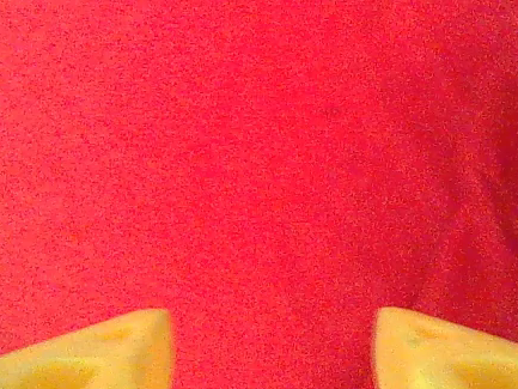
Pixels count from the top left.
Q1. What depth would a depth sensor at the camera report for the red cloth at 270,109, in centimeters?
A1. ~16.1 centimetres

Q2. In the wrist cam view, is the red cloth at 270,109 up or down from where the gripper points, and by how much, in centimeters?
A2. up 1.6 centimetres

